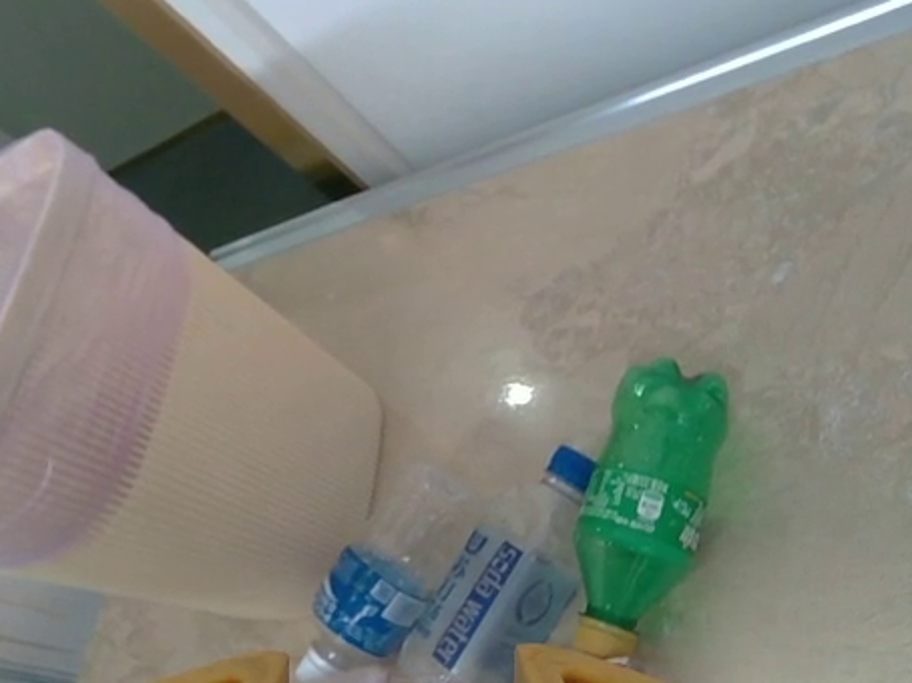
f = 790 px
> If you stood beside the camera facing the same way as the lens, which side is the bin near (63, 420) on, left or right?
left
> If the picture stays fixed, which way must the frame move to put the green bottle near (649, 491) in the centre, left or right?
right
